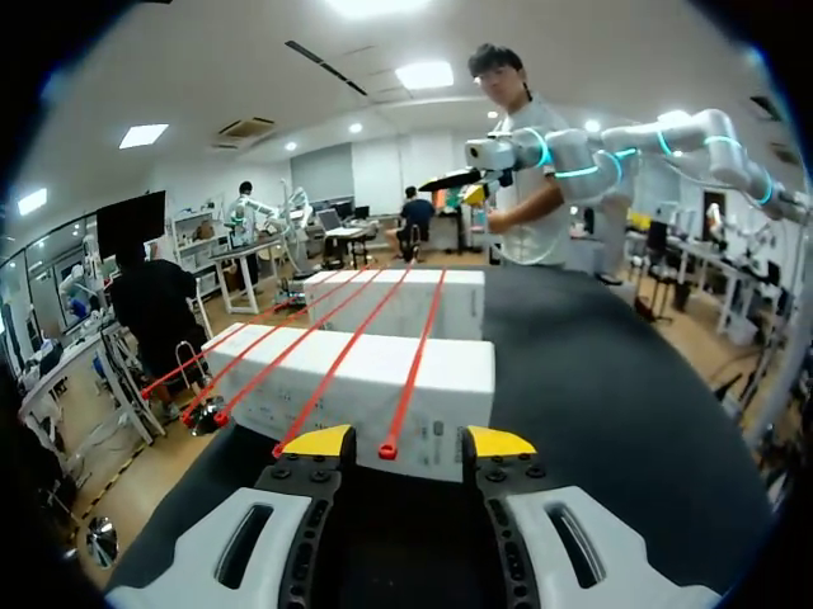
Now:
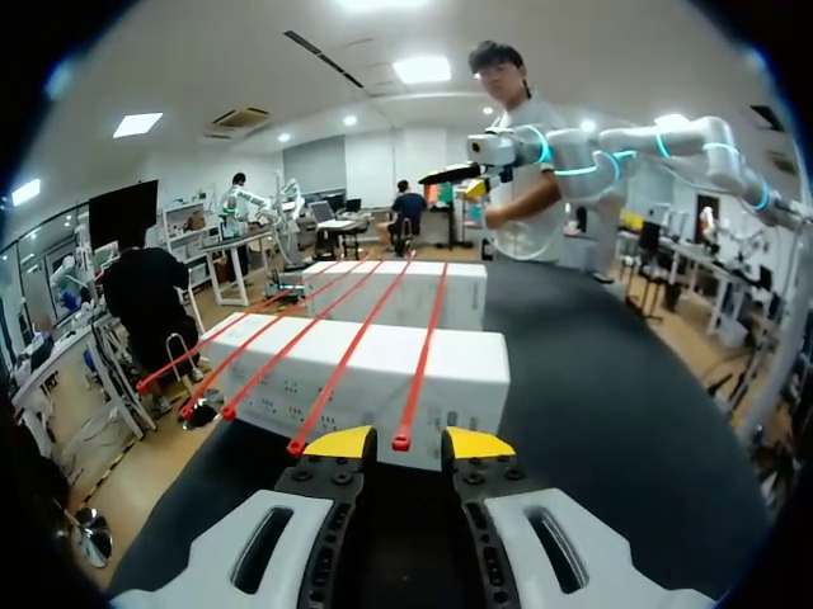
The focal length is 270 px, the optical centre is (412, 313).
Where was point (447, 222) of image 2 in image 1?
[456, 227]
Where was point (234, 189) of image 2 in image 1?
[241, 199]
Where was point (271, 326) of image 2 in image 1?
[267, 336]
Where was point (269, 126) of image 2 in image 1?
[275, 135]
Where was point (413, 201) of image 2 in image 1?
[421, 207]
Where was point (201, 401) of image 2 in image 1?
[211, 408]
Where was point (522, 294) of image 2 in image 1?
[526, 300]
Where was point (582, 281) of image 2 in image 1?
[587, 284]
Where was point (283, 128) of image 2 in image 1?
[290, 137]
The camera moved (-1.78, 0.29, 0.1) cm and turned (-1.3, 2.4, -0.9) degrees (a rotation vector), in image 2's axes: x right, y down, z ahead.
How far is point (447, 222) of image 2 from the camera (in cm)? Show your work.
Same point in image 1: (456, 227)
Lens distortion: small
With the camera's turn undone = (456, 227) rotated by (1.3, -2.4, 0.9) degrees = (446, 221)
Shift in x = 446 − 447 = -1 px, too small to triangulate
Estimated depth ≈ 458.8 cm
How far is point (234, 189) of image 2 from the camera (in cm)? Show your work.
Same point in image 1: (241, 199)
Lens distortion: too large to triangulate
Estimated depth ≈ 204.7 cm
